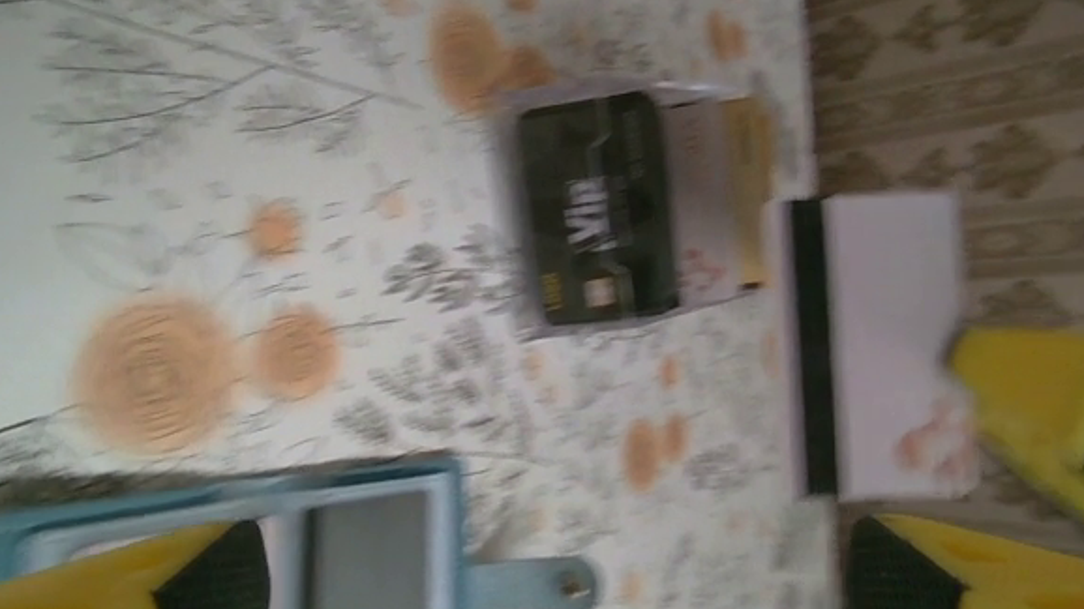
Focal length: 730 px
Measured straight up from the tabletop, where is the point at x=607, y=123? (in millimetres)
~43 millimetres.
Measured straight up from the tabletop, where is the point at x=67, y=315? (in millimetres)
~0 millimetres.
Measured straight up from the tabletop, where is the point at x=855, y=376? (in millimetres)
~143 millimetres.
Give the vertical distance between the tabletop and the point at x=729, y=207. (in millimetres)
~68 millimetres.
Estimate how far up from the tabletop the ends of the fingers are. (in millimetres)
~138 millimetres.
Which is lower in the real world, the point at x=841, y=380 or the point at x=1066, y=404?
The point at x=841, y=380.
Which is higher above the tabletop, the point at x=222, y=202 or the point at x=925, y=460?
The point at x=925, y=460.
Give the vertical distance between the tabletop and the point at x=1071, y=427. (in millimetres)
~192 millimetres.
